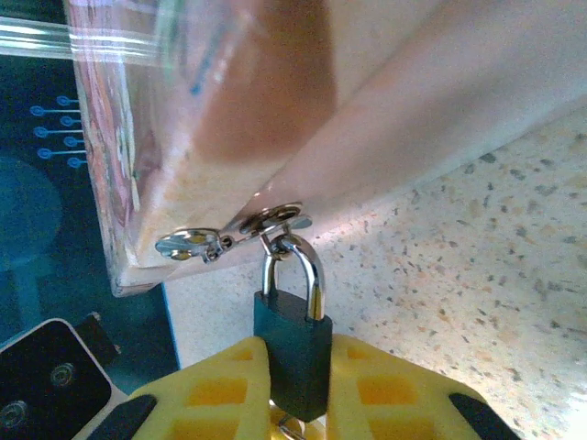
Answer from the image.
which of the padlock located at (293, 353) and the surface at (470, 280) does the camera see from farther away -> The surface at (470, 280)
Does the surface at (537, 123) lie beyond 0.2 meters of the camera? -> No
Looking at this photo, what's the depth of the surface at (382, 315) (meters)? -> 0.141 meters
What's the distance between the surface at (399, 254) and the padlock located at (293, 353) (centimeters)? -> 6.4 centimeters
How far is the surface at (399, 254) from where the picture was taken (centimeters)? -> 12.9 centimeters
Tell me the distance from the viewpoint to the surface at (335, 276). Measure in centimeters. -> 16.4 centimeters
